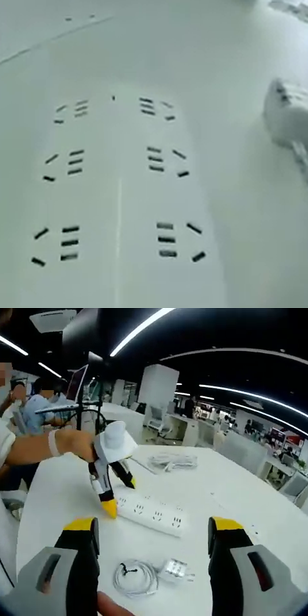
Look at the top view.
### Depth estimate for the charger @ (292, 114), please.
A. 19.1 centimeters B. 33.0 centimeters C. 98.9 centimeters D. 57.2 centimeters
A.

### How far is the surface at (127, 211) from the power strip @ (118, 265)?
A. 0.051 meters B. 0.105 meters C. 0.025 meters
C.

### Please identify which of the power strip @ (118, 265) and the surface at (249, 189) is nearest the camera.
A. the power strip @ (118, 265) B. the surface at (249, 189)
A.

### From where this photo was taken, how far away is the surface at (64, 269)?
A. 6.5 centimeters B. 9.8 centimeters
B.

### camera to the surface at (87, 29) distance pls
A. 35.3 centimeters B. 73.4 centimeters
A.

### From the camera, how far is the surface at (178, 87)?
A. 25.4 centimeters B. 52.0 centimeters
A.

